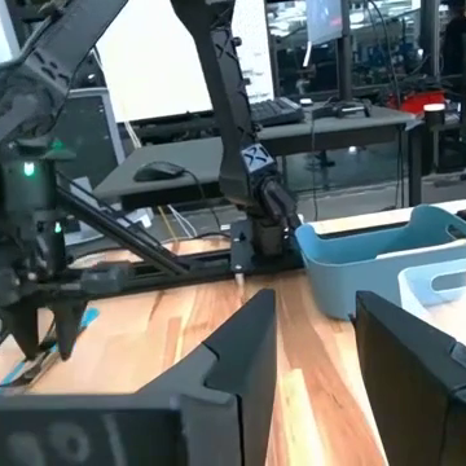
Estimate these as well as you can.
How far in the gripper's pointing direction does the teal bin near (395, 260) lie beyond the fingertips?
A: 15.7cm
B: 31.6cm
B
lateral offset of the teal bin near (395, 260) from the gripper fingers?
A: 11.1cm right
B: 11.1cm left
A
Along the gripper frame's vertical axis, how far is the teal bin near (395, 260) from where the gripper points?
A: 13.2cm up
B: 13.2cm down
B
